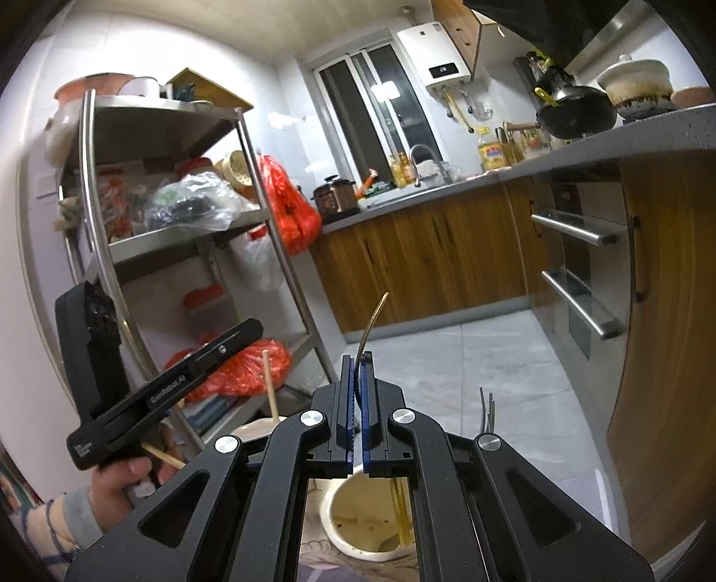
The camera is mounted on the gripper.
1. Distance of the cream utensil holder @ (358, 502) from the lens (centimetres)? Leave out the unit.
15.5
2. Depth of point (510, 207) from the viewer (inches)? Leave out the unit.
48.9
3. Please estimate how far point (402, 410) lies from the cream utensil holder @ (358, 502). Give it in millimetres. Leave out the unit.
132
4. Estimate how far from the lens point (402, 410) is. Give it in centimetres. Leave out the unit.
8.2
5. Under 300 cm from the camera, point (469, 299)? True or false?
True.
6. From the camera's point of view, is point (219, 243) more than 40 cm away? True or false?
True.
